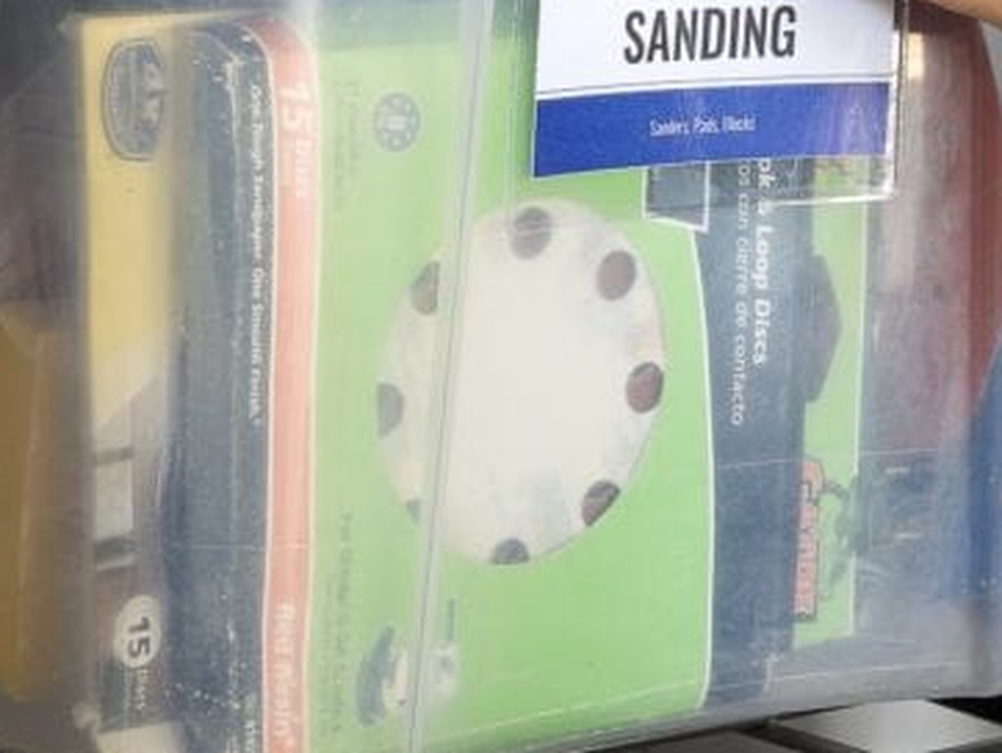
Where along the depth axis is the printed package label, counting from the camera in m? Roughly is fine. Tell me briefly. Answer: Estimated at 1.2 metres.
